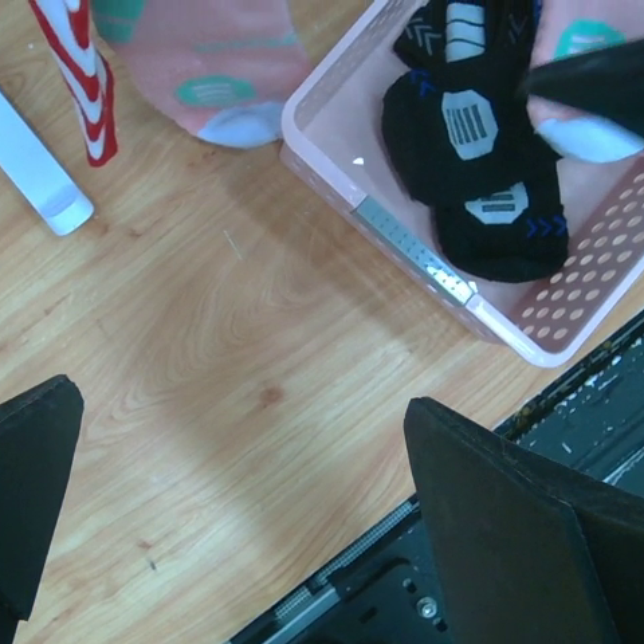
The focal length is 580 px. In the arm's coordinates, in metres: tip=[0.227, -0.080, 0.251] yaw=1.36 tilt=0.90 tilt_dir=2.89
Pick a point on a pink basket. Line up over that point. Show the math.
Pink basket: at (629, 200)
Spot straight below the gripper: (221, 365)
Error right in the picture ≈ 0.260 m
Error up in the picture ≈ 0.111 m
Picture right, in the arm's axes = (cos(yaw), sin(yaw)) = (cos(1.36), sin(1.36)) = (0.209, 0.978)
Picture up, in the arm's axes = (-sin(yaw), cos(yaw)) = (-0.978, 0.209)
Move = error right × picture right + error up × picture up = 0.260 × (0.209, 0.978) + 0.111 × (-0.978, 0.209) = (-0.054, 0.277) m
New position = tip + move = (0.227, -0.080) + (-0.054, 0.277) = (0.173, 0.197) m
Length of the move = √((-0.054)² + 0.277²) = 0.282 m
Lined up before moving (within 0.02 m)? 0.282 ≥ 0.02, so no
